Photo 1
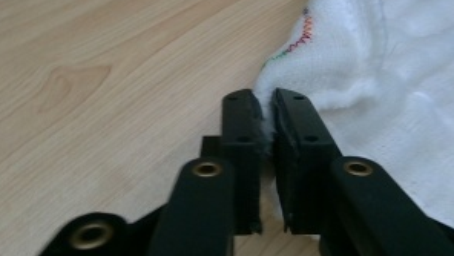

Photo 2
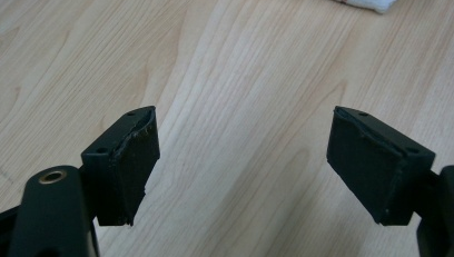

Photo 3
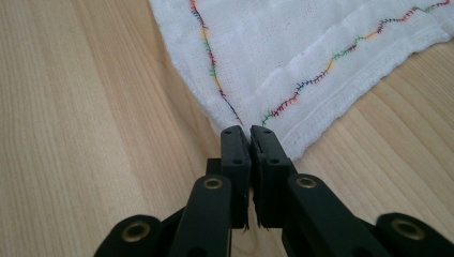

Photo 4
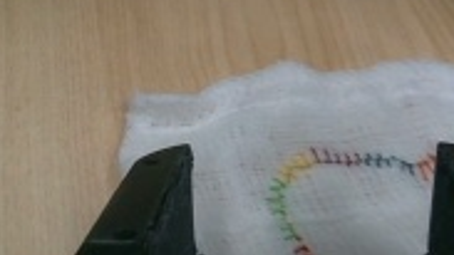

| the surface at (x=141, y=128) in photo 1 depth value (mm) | 151 |
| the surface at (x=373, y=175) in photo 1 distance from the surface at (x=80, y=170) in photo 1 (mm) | 115 |
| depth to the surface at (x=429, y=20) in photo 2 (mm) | 153 |
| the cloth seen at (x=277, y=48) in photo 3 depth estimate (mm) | 141 |
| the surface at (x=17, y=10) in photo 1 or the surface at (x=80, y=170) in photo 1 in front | surface at (x=80, y=170) in photo 1 |
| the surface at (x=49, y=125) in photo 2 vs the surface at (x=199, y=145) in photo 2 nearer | surface at (x=199, y=145) in photo 2 |
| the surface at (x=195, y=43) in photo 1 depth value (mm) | 176 |
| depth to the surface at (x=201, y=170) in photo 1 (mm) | 78 |
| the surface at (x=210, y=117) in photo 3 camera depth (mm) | 115 |
